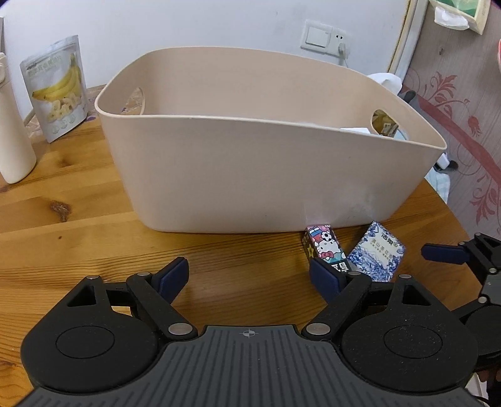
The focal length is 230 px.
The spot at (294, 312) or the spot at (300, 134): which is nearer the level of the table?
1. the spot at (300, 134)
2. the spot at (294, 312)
2. the spot at (294, 312)

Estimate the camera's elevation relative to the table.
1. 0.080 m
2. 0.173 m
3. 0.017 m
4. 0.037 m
2. 0.173 m

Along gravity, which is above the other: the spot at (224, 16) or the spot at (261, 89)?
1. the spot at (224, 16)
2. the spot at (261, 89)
1. the spot at (224, 16)

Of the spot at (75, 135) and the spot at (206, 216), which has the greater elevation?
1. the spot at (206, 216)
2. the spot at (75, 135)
1. the spot at (206, 216)

